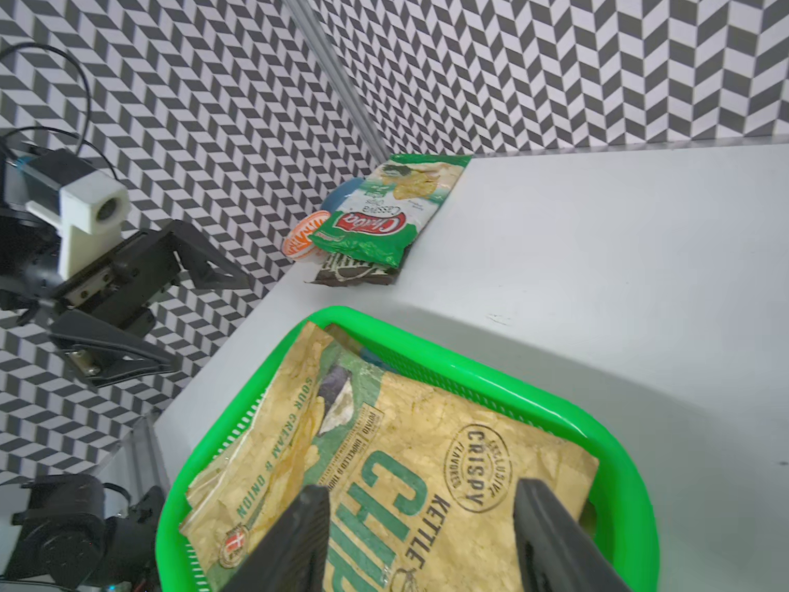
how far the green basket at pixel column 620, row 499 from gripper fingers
approximately 148 millimeters
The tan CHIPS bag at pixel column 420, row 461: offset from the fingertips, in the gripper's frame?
right: 15 millimeters, down: 108 millimeters, forward: 98 millimeters
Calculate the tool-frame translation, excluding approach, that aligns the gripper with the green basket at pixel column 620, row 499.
right: 113 millimeters, down: 79 millimeters
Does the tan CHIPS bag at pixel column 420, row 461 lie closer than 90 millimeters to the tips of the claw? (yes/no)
no
